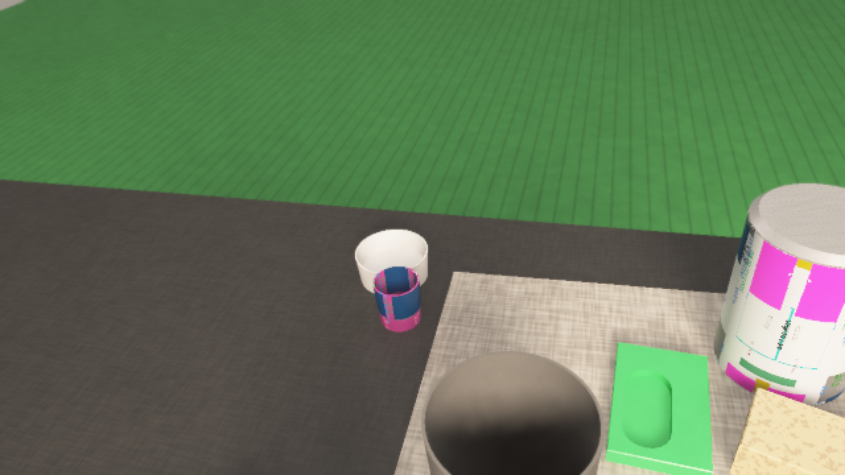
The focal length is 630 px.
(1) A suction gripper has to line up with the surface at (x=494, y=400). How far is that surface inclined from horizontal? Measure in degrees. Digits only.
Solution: 87
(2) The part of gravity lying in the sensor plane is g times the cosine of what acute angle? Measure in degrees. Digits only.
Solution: 36
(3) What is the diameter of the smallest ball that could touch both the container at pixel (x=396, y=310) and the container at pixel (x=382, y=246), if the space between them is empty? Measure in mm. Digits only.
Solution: 7
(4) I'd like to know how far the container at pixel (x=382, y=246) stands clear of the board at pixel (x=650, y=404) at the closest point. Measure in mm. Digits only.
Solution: 150
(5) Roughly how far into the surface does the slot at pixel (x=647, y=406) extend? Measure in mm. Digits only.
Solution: 6
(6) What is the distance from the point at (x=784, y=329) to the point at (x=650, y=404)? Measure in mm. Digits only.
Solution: 84
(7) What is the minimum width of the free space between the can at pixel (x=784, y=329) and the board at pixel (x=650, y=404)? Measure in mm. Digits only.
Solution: 7
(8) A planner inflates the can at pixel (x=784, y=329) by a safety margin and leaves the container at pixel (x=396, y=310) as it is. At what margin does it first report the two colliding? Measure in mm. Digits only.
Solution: 191
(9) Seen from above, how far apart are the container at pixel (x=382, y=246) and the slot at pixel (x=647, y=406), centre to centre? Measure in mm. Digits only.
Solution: 213
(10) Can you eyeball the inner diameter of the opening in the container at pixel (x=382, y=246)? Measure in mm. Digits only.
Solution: 54
